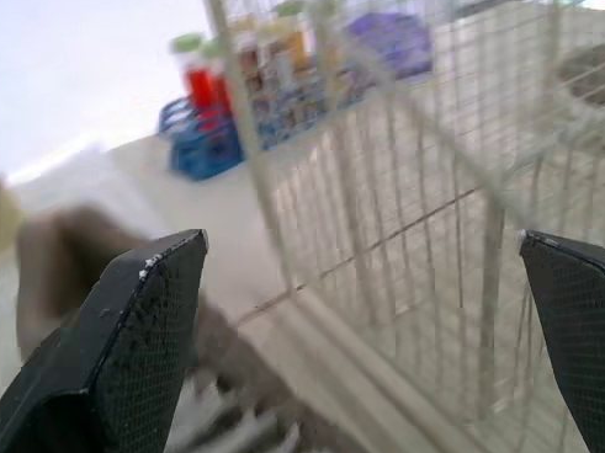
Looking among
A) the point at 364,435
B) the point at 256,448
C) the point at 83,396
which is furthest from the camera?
the point at 364,435

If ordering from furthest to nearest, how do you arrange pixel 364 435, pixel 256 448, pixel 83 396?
pixel 364 435 → pixel 256 448 → pixel 83 396

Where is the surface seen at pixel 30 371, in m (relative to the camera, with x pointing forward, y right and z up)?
(0.061, -0.033, -0.018)

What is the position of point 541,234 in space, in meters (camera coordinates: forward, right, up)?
(0.097, 0.049, -0.002)

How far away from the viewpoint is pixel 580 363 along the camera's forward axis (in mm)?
80

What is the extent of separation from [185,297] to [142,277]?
19mm

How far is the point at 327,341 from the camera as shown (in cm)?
29.0

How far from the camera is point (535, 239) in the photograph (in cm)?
9.6

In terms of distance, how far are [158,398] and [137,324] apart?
0.01 m

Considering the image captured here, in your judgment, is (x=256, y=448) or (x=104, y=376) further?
(x=256, y=448)

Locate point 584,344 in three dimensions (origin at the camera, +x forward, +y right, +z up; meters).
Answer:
(0.078, 0.046, -0.019)

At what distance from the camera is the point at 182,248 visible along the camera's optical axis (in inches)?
3.53

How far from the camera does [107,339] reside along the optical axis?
62mm

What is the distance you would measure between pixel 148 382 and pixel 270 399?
12.6 cm

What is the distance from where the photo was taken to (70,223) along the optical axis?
253 millimetres

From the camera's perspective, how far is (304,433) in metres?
0.18

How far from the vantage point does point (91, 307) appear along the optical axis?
2.69 inches

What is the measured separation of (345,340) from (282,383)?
0.08 meters

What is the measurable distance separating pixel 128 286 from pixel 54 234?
206 millimetres

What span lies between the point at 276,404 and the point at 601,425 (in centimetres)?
13.2

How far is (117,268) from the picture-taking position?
0.08 m

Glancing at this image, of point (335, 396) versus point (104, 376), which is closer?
point (104, 376)

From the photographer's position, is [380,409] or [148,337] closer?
[148,337]
